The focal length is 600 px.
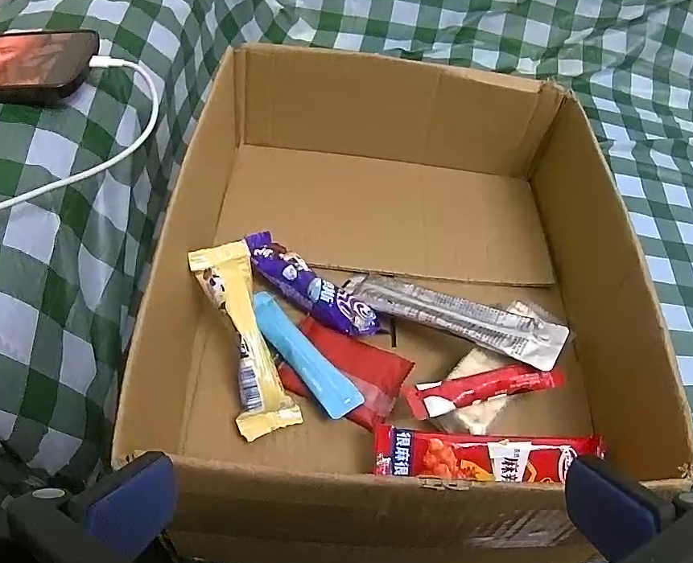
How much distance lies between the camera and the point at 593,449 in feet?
1.09

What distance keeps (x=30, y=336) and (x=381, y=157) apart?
34.4 centimetres

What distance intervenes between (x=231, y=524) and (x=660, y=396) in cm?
24.2

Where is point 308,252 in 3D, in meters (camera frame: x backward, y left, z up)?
(-0.451, 0.029, 0.022)

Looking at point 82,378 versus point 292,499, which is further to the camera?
point 82,378

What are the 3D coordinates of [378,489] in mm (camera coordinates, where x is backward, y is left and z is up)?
(-244, -13, -88)

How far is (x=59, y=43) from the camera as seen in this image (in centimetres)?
36.4

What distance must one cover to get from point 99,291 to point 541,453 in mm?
291

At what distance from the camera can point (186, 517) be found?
0.28 meters

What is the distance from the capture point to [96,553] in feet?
0.24

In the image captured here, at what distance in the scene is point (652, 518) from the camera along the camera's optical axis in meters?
0.09

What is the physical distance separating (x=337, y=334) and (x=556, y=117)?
26.8 centimetres

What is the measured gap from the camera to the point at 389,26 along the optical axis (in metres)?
0.72

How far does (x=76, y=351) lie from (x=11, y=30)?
10.47 inches

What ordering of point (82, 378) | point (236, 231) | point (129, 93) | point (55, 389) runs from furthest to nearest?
1. point (236, 231)
2. point (129, 93)
3. point (82, 378)
4. point (55, 389)

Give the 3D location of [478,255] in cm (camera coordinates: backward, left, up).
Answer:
(-46.9, -10.5, 2.1)

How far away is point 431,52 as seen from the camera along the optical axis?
2.327ft

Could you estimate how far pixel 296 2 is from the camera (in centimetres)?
71.5

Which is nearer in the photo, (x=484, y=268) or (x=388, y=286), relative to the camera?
(x=388, y=286)

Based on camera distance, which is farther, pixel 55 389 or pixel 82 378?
pixel 82 378

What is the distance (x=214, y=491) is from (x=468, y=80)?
0.37 metres

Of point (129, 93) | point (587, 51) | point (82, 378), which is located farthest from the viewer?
point (587, 51)

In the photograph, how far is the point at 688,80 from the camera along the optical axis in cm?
71.5
